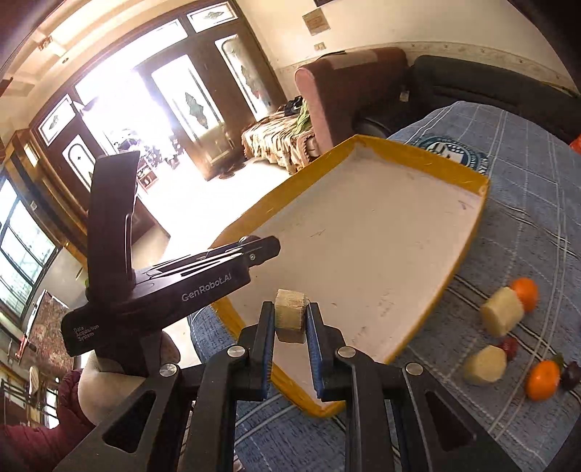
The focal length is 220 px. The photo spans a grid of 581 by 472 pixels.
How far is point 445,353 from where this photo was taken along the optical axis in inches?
5.28

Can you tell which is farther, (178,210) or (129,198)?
(178,210)

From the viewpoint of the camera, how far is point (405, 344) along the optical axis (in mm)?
124

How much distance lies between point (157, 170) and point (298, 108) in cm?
340.0

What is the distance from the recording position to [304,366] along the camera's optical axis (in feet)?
0.563

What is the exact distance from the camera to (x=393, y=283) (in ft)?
0.632

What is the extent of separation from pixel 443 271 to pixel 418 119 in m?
1.390

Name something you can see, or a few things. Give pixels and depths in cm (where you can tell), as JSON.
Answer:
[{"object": "pale fruit chunk", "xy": [289, 315], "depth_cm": 11.0}, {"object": "blue checked tabletop", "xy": [527, 218]}]

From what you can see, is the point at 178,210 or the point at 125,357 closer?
the point at 125,357

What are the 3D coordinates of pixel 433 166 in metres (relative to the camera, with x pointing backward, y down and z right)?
(-0.252, -0.119, 0.207)

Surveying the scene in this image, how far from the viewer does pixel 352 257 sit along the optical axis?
228mm

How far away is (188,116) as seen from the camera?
2271 millimetres

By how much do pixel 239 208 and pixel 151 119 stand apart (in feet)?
6.591

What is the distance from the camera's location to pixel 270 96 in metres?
2.650

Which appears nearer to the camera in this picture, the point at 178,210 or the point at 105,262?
the point at 105,262

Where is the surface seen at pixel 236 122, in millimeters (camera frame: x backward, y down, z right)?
(-2626, -1737, -693)

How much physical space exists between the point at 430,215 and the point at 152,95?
3088 mm

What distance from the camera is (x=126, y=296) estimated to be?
89 millimetres
